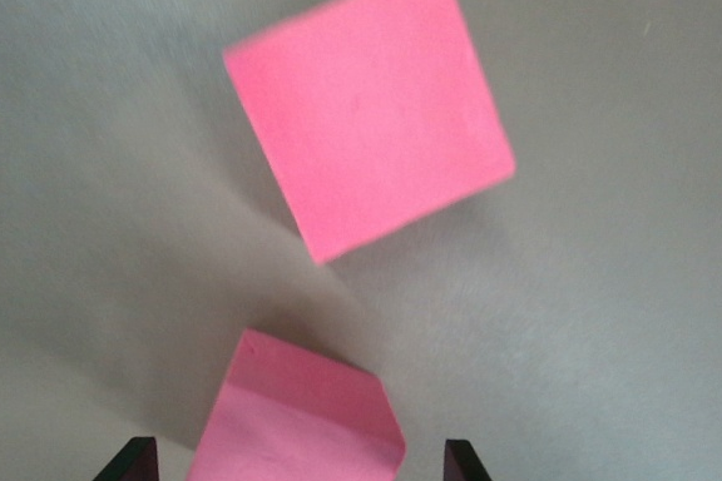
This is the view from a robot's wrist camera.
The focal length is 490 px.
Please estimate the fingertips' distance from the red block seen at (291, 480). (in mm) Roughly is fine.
Right now, the red block seen at (291, 480) is 19 millimeters from the gripper tips.

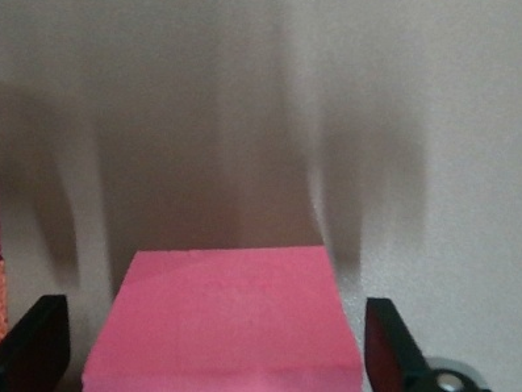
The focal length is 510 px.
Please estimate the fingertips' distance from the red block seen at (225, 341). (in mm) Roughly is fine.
Right now, the red block seen at (225, 341) is 50 millimeters from the gripper tips.

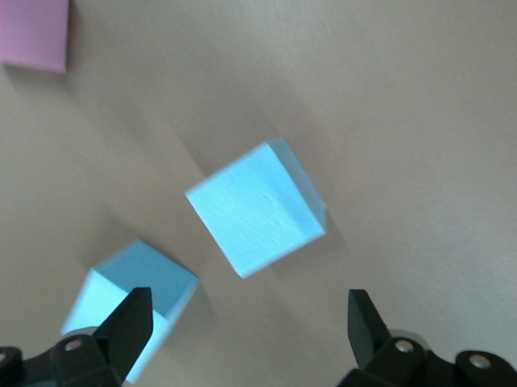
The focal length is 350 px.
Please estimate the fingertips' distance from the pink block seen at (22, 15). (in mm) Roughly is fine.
Right now, the pink block seen at (22, 15) is 237 millimeters from the gripper tips.

